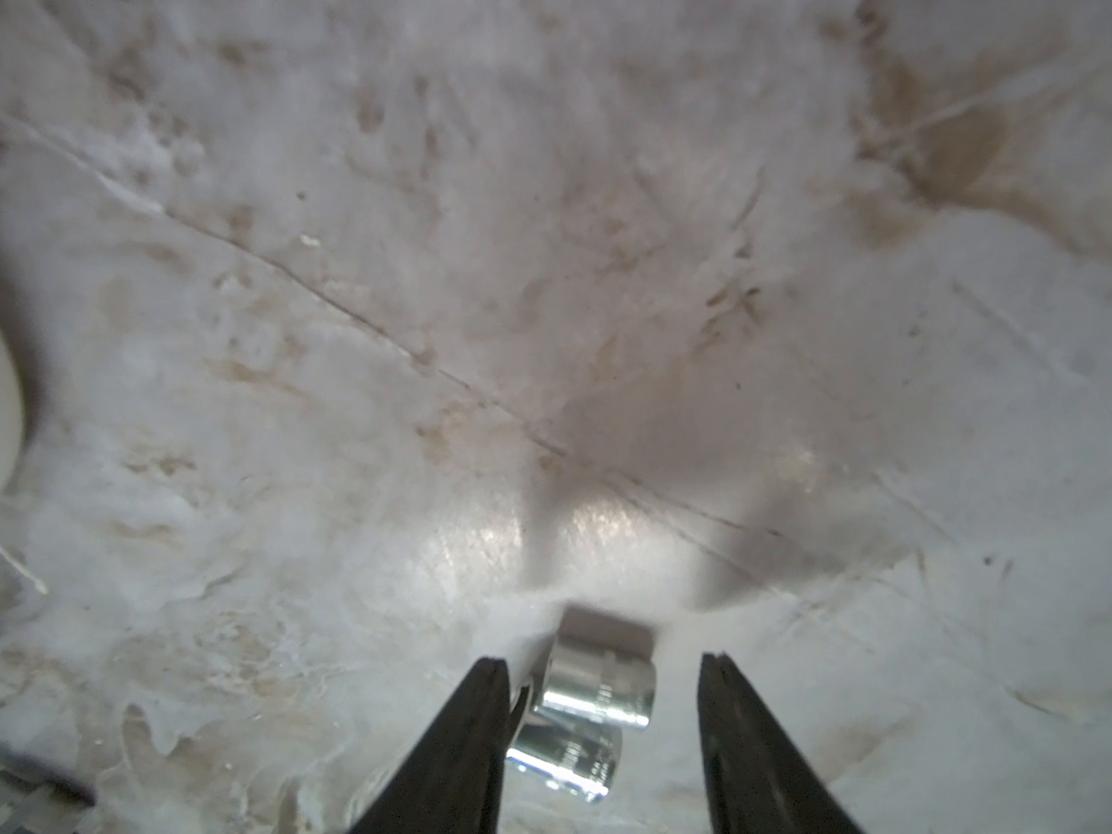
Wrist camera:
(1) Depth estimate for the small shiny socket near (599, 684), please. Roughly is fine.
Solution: ~10 centimetres.
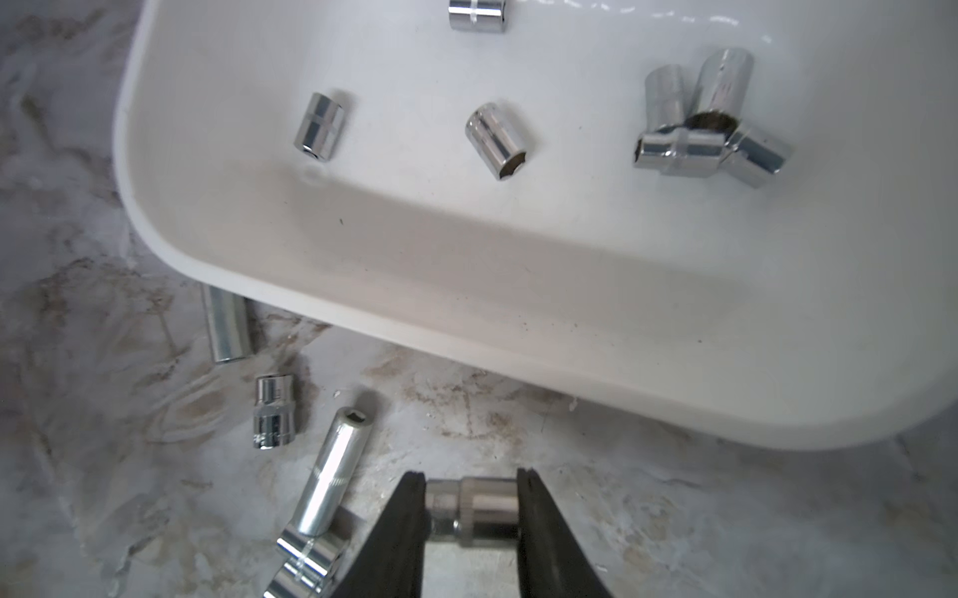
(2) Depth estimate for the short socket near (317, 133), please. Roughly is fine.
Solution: ~16 centimetres.
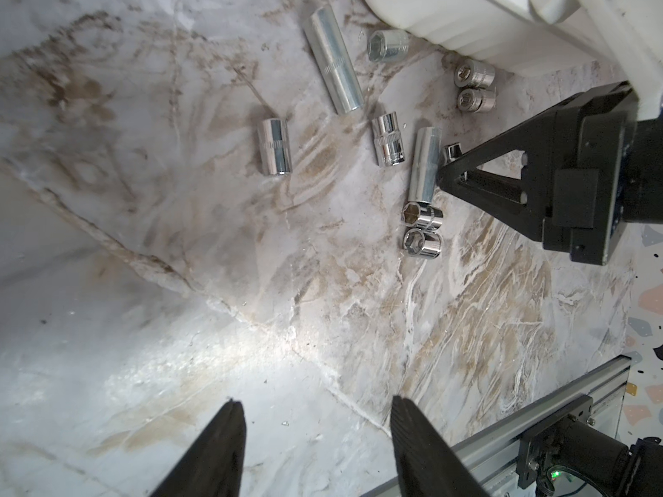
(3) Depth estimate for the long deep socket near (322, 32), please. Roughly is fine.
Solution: ~15 centimetres.
